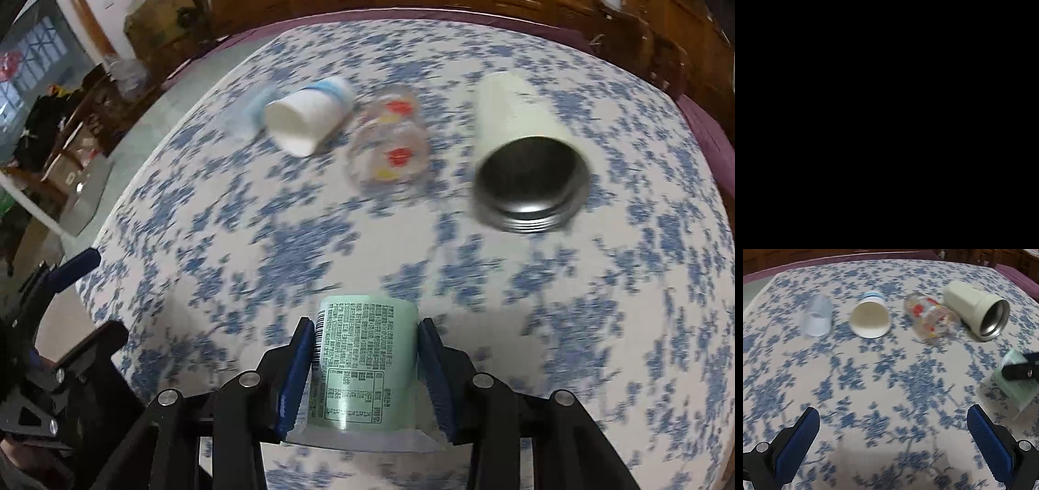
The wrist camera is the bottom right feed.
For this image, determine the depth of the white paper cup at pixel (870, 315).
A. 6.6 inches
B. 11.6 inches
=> B.
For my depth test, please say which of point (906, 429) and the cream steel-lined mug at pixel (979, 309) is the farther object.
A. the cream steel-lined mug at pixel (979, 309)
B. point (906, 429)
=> A.
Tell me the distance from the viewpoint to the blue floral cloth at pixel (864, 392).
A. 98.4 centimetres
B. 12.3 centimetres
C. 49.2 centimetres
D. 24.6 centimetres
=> D.
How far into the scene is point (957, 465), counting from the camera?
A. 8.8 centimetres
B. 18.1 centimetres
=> B.
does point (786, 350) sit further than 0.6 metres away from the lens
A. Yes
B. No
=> B.
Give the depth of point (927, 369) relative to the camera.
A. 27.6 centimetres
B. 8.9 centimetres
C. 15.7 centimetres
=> A.
